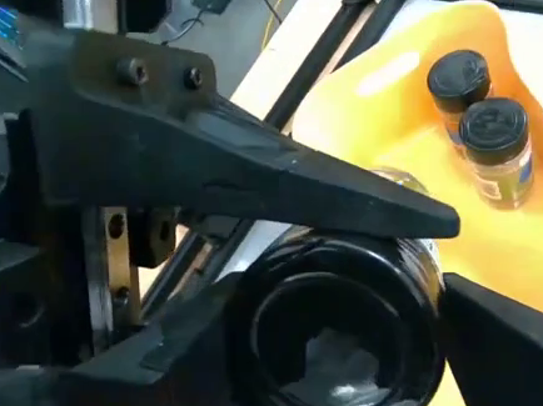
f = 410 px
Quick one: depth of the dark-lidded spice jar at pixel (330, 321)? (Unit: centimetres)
8.2
